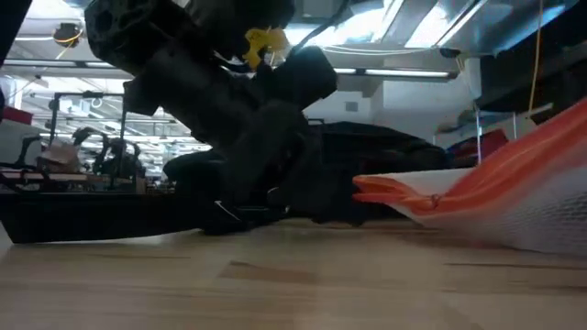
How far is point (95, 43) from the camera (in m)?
0.250
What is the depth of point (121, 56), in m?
0.246
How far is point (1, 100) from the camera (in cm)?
37.8
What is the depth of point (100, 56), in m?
0.249
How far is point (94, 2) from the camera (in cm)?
25.8
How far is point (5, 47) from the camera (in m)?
0.369
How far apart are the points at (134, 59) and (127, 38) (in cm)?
1.6
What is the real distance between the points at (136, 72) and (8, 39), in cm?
24.1
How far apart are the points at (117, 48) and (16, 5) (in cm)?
23.7
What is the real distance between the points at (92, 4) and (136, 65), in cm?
6.5
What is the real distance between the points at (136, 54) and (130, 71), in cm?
2.7
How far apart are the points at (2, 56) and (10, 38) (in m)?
0.024
